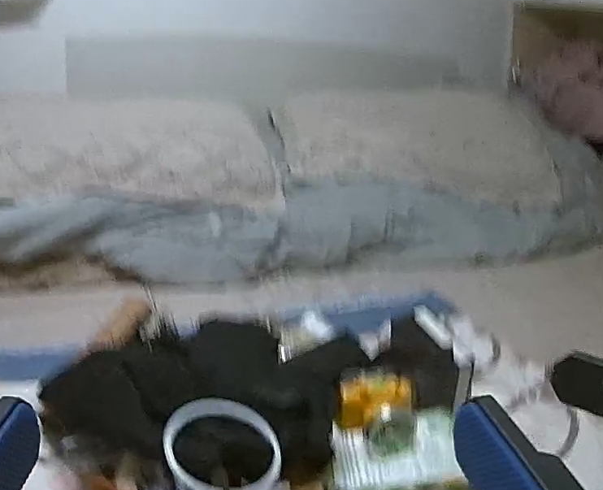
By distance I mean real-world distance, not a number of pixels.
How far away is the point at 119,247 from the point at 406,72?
88.5 centimetres

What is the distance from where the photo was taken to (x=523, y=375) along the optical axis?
0.574 meters

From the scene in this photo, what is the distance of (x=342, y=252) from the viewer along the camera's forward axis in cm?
84.2

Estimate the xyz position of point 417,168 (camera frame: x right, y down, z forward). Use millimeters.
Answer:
(226, -147, 949)

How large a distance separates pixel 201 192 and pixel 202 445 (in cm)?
54.4

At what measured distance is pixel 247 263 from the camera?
81.2 cm

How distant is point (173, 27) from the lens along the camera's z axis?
1001mm

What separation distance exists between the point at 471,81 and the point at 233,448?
4.329 feet

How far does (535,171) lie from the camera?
101.7 centimetres

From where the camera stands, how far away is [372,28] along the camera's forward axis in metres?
1.177

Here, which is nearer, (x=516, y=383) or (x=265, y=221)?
(x=516, y=383)

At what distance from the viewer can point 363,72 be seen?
1215 millimetres

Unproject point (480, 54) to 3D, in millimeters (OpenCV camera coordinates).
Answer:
(536, -553, 1333)

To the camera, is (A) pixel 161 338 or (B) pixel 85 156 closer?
(A) pixel 161 338

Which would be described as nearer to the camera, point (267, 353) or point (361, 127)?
point (267, 353)

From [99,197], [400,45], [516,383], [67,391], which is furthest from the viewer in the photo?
[400,45]

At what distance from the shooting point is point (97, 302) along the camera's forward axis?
709 mm

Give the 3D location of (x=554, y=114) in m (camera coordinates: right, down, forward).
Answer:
(0.736, -0.372, 1.282)

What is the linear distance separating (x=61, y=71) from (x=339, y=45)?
65.5 centimetres

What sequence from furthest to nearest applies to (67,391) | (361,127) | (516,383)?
1. (361,127)
2. (516,383)
3. (67,391)

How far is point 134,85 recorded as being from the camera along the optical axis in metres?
1.021

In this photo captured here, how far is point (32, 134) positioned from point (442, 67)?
1053 millimetres

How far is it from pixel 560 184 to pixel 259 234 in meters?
0.698
